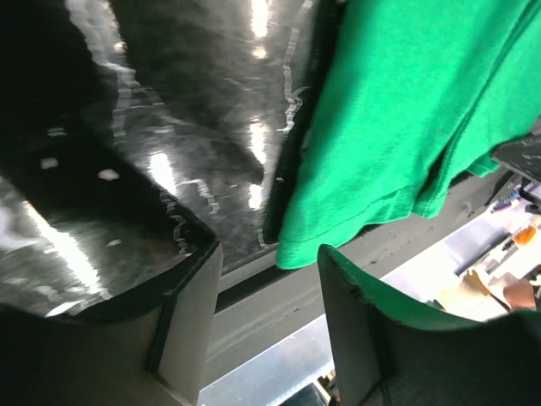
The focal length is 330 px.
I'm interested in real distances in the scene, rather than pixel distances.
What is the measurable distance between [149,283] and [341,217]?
10.6cm

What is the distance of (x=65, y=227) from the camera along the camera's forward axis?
0.328 feet

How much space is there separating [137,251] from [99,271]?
0.015 meters

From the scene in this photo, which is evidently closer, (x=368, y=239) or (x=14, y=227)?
(x=14, y=227)

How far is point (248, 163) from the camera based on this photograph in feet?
0.409

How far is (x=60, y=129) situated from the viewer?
8.0 cm

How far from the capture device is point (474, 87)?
15.9cm

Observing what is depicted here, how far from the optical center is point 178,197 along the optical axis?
117 mm

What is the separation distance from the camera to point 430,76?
13.7 cm

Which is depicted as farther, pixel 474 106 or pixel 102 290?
pixel 474 106

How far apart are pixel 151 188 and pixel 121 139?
0.85 inches

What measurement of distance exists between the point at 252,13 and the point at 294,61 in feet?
0.072

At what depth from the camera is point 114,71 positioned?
78 millimetres

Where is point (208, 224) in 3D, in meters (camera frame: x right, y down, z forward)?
(-0.025, 0.009, 0.137)

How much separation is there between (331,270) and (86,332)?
86 mm

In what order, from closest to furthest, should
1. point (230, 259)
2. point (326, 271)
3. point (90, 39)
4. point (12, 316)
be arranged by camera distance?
point (12, 316), point (90, 39), point (326, 271), point (230, 259)

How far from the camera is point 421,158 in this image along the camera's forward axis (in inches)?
7.33

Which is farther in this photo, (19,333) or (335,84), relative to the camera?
(335,84)

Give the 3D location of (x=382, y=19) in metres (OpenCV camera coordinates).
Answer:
(0.034, -0.056, 0.100)

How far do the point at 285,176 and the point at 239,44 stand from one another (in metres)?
0.063

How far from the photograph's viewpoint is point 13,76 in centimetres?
6.8

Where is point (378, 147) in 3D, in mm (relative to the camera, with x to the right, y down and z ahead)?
(49, -25, 152)

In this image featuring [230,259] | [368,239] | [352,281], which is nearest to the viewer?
[352,281]
